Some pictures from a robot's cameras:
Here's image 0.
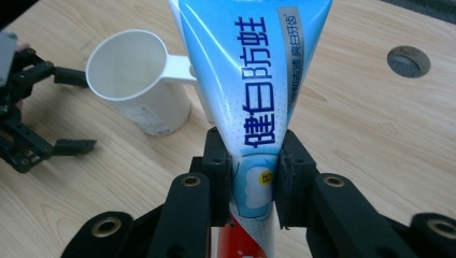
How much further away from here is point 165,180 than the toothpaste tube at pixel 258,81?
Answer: 18.7 centimetres
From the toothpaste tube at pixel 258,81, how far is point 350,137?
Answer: 22.9 centimetres
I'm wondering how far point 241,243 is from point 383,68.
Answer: 30.4 centimetres
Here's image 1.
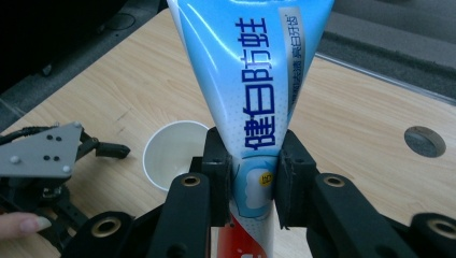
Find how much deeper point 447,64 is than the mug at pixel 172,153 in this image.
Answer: 93.2 centimetres
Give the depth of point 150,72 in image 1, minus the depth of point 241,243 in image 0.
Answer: 33.6 centimetres
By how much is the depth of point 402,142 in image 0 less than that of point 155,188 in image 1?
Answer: 5.2 centimetres
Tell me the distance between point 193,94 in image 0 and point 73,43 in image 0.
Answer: 21.5 centimetres
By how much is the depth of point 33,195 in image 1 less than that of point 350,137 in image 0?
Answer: 4.4 centimetres
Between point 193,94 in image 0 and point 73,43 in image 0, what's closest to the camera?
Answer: point 193,94 in image 0
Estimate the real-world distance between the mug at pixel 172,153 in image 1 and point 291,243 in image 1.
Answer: 16.9 centimetres
